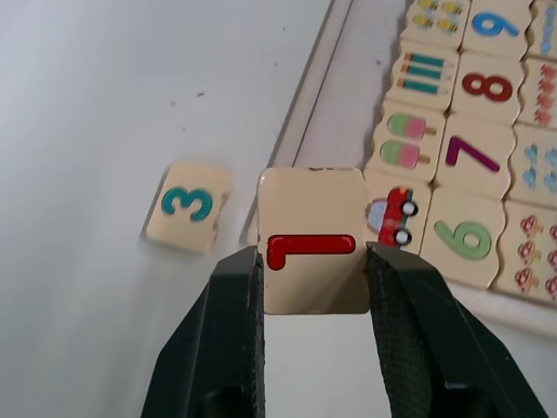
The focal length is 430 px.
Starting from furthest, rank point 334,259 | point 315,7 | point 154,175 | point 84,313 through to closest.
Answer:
point 315,7, point 154,175, point 84,313, point 334,259

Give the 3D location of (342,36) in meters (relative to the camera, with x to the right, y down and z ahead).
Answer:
(0.031, -0.085, 0.209)

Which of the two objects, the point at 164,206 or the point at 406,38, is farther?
the point at 406,38

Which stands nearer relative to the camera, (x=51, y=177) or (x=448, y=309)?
(x=448, y=309)

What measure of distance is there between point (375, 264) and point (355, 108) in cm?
11.2

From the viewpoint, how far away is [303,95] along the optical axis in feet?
0.64

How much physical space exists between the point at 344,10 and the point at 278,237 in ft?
0.54

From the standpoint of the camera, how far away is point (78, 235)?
0.17 meters

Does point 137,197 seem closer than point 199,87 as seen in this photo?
Yes

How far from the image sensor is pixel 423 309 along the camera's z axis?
0.232 feet

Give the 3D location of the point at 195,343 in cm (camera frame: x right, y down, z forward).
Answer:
(-1.3, 2.2, 6.8)

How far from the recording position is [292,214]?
0.326 feet

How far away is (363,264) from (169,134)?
0.12 meters

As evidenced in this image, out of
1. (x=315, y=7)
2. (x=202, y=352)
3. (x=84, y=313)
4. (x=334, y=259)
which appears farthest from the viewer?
(x=315, y=7)

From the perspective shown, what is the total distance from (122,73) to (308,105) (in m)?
0.09

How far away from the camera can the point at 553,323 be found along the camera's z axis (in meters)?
0.15

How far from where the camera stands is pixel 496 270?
155mm

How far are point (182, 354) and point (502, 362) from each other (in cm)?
4.9

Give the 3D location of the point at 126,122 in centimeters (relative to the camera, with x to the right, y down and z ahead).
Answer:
(-7.0, -4.0, 19.5)

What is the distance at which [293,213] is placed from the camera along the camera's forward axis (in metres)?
0.10

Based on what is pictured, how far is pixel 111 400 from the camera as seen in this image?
0.15m

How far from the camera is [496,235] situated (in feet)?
0.52
